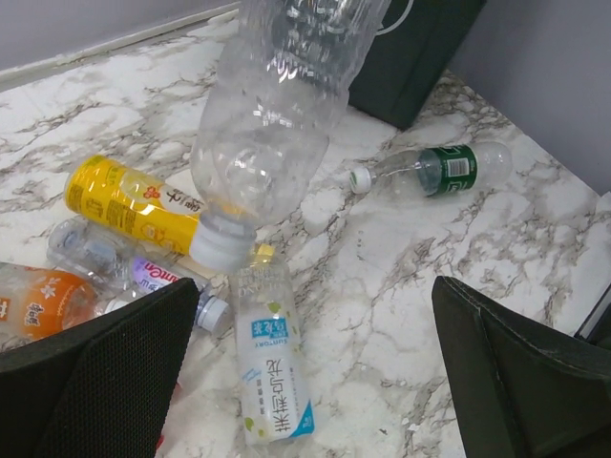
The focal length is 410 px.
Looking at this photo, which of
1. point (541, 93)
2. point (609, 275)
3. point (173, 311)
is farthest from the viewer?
point (541, 93)

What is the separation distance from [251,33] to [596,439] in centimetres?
19.0

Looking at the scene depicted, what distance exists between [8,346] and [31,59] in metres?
0.400

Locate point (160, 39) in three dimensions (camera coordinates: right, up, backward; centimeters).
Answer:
(-22.0, 29.0, -65.0)

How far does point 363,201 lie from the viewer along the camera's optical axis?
1.805 ft

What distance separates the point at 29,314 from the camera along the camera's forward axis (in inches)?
14.34

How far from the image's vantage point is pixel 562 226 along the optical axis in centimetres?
58.2

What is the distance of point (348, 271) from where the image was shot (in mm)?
495

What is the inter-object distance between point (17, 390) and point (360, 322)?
0.421 meters

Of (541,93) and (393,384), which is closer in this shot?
(393,384)

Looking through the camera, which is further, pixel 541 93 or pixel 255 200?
pixel 541 93

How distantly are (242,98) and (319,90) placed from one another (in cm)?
3.6

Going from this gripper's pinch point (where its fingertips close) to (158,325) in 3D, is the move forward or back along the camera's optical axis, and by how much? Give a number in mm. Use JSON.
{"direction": "back", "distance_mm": 32}

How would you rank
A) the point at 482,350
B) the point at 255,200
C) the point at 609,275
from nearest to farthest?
the point at 482,350 → the point at 255,200 → the point at 609,275

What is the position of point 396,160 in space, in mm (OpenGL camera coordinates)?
(134, 99, -597)

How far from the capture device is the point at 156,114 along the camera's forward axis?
1.879 ft

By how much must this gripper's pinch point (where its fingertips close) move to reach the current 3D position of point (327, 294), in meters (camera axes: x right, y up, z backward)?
(0.023, -0.055, -0.328)

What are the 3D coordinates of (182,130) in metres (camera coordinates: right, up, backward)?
(-0.163, 0.132, -0.566)

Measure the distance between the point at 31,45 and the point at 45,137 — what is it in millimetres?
149

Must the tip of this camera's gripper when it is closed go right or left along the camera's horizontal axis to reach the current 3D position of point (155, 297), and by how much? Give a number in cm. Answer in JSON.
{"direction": "left", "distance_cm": 4.6}

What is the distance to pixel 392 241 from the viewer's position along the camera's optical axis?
20.67 inches

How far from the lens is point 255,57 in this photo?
189mm

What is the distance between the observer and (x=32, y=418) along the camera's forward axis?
6.9 cm

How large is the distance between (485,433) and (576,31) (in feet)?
2.252

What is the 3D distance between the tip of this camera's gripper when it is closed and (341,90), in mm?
103

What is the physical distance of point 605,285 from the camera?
0.539 m
